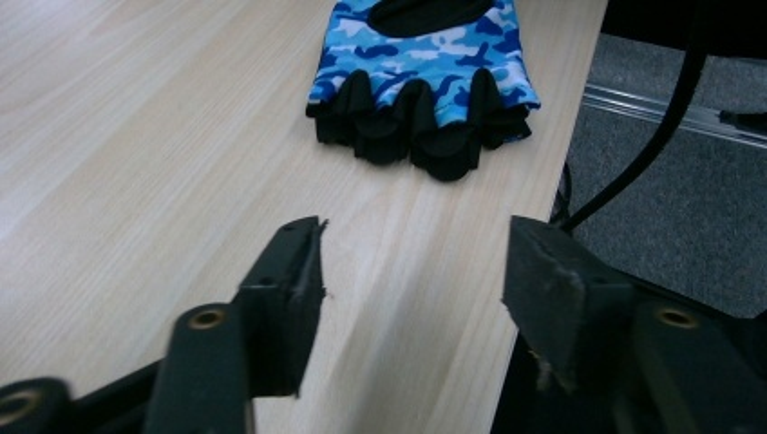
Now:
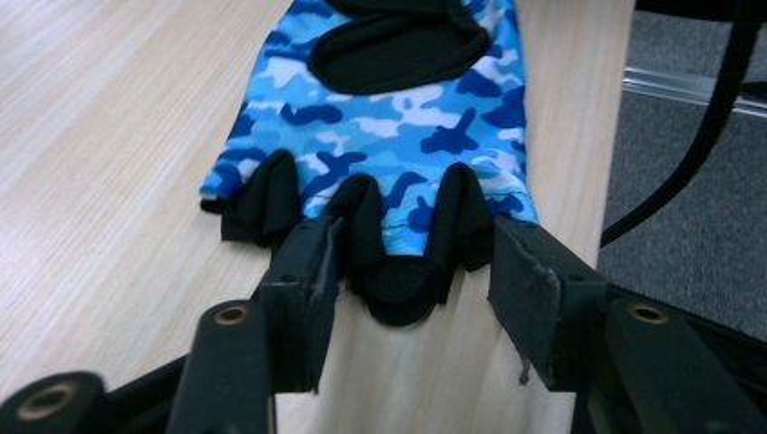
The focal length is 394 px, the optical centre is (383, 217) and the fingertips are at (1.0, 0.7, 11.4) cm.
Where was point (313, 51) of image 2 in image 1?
[369, 15]
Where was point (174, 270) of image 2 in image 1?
[261, 167]
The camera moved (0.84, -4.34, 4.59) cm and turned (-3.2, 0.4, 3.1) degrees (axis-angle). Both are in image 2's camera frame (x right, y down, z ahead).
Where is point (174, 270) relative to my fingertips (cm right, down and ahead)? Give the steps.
In image 1: (261, 167)
Lens distortion: small
With the camera's turn undone = (261, 167) rotated by (3.2, -0.4, -3.1) degrees = (254, 151)
Parallax in y = 151 − 270 = -119 px
Pixels from centre = 151 − 217 = -66 px
Depth = (focal length × move down − pixels from centre × move ahead) / parallax = (394 × (-4.34) − (-66) × 4.59) / (-119) = (-1709.96 − (-302.94)) / (-119) = -1407.02 / (-119) = 11.8 cm
Right of the camera = (x − centre x) × depth / focal length = (174 − 383) × 11.8 / 394 = -6.3 cm
Down from the camera = (y − centre y) × depth / focal length = (270 − 217) × 11.8 / 394 = 1.6 cm
Offset = (right, down, depth) − fingertips = (-6.3, 1.6, 11.8) − (1.0, 0.7, 11.4) = (-7.3, 0.9, 0.4) cm
Would closing now pinch that exact spot? no
